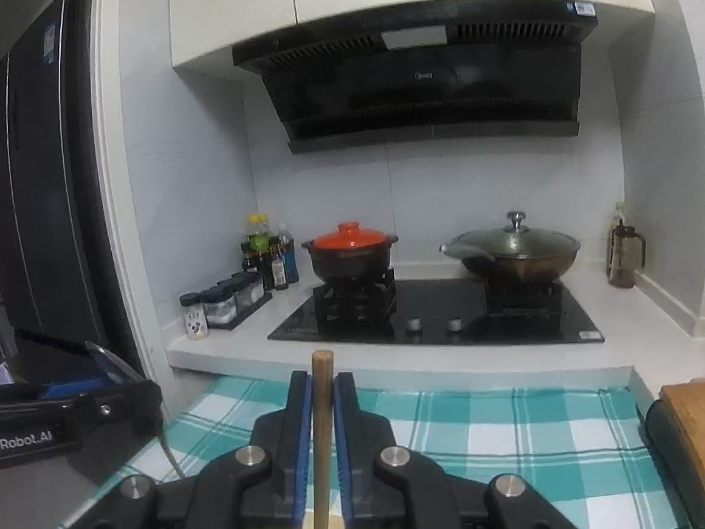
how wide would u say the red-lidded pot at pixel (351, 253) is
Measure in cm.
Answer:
19.8 cm
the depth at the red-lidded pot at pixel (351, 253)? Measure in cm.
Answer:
86.9 cm
